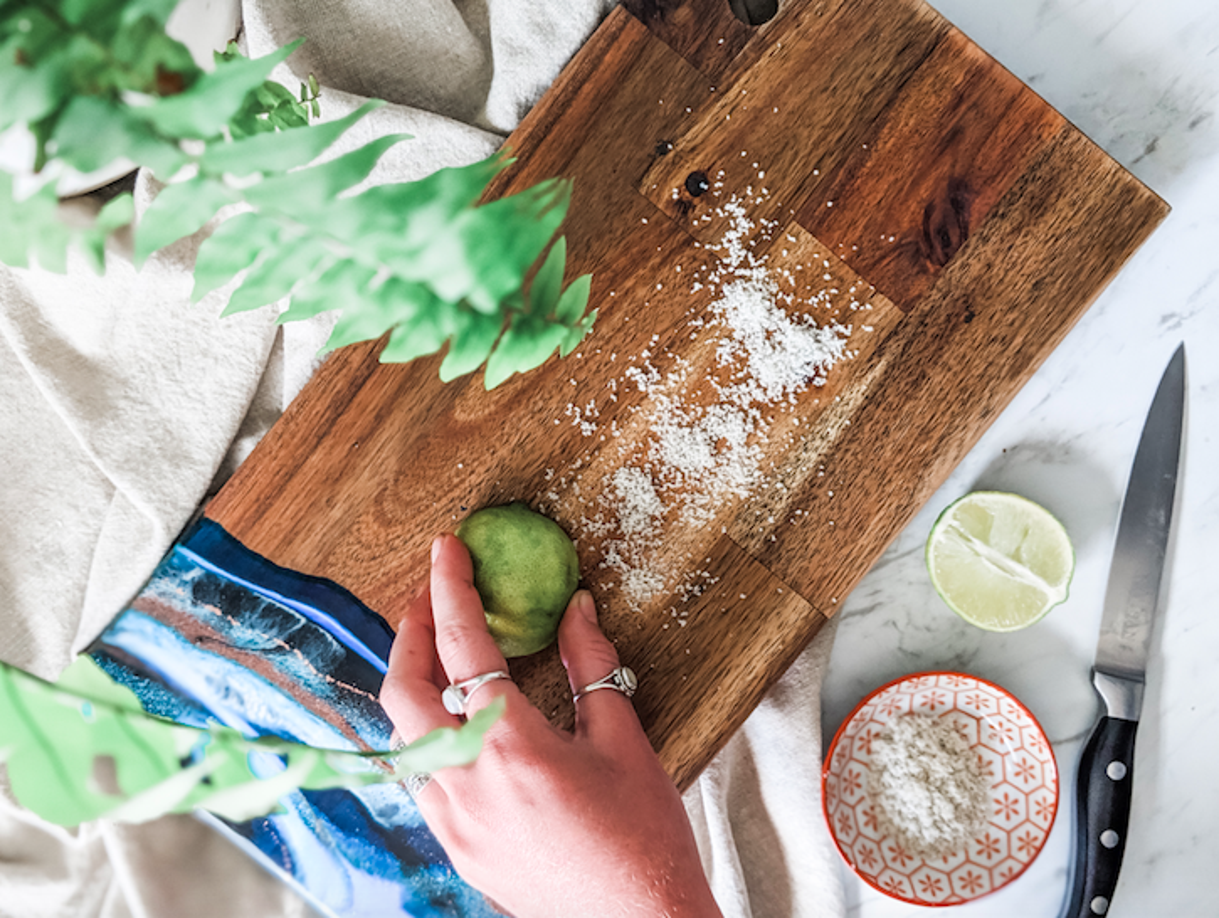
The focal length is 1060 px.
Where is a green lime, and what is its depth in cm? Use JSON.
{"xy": [520, 574], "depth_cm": 35.5}
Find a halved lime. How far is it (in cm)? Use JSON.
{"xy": [999, 560], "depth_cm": 39.2}
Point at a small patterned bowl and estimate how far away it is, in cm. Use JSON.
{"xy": [997, 760], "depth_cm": 40.8}
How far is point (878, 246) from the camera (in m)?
0.372
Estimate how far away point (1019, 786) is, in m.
0.405
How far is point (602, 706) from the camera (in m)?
0.358
